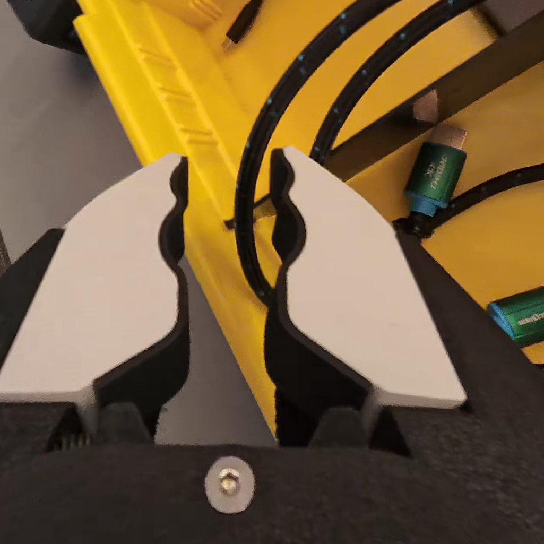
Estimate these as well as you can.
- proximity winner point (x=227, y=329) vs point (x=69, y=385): point (x=69, y=385)
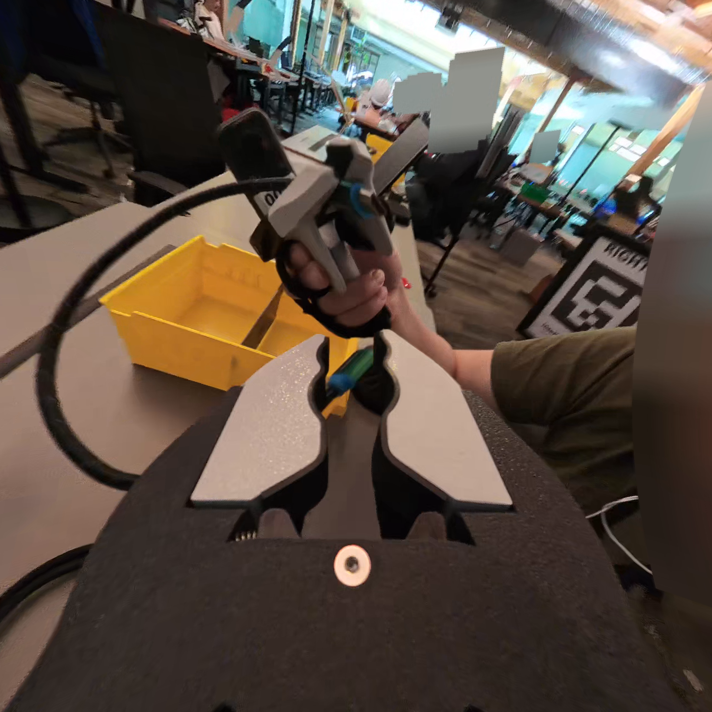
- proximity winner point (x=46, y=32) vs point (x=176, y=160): point (x=176, y=160)
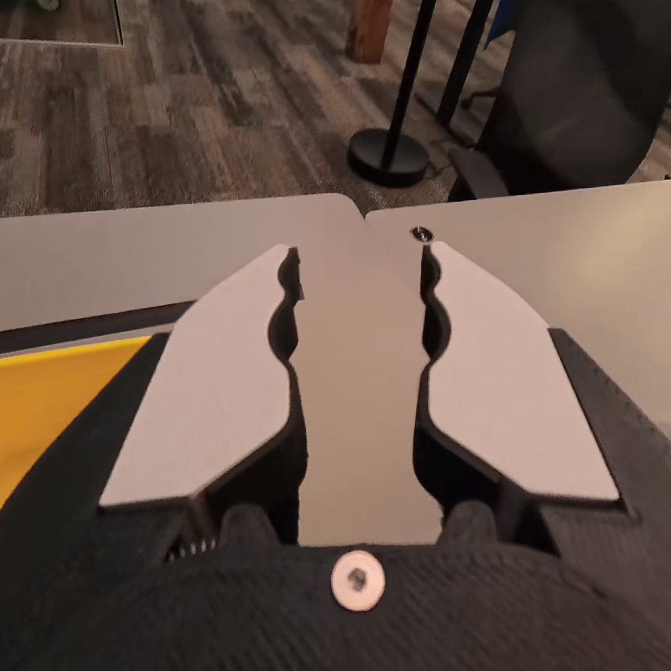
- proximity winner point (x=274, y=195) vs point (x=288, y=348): point (x=288, y=348)
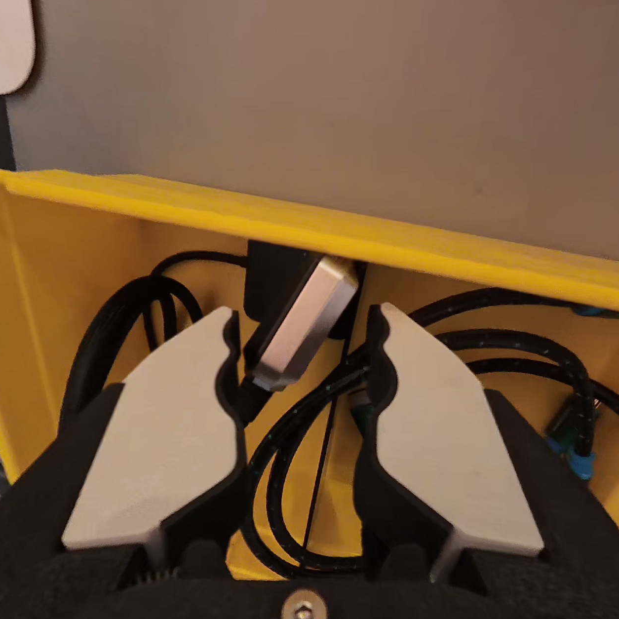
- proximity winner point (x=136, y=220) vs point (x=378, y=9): point (x=378, y=9)
